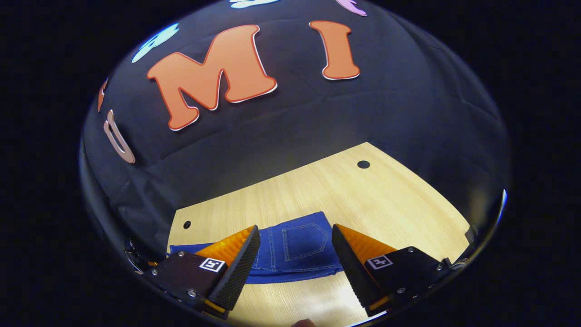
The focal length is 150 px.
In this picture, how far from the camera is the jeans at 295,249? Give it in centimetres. 30cm.
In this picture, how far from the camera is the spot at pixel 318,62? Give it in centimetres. 33cm.
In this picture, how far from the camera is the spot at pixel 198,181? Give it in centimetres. 49cm.
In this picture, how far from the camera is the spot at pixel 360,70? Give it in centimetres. 37cm.
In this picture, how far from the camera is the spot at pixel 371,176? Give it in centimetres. 47cm.
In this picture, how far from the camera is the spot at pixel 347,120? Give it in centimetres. 51cm.
